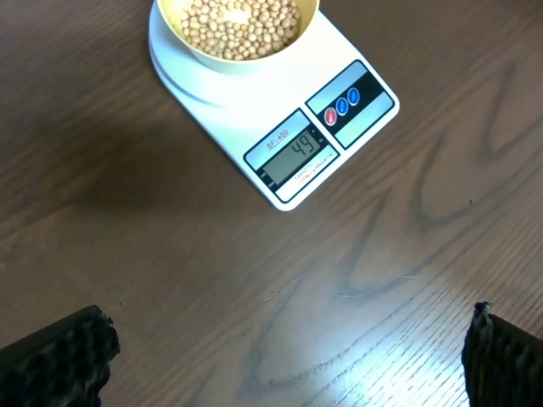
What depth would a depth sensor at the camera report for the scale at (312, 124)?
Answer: 32.3 centimeters.
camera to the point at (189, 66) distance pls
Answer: 30.5 centimeters.
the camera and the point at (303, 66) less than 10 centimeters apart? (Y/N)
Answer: N.
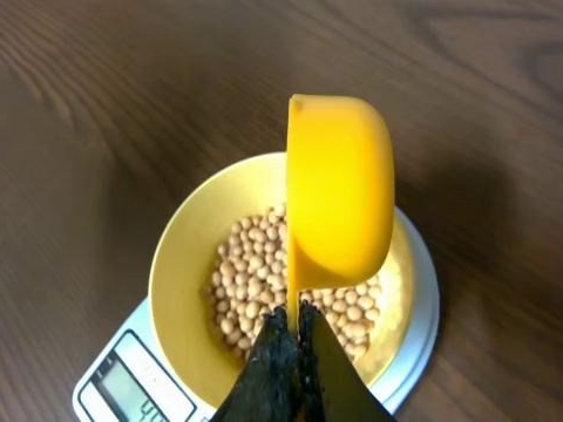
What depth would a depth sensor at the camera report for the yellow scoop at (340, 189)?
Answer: 9.4 centimeters.
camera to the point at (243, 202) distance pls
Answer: 20.5 centimeters.
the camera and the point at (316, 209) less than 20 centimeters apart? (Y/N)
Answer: Y.
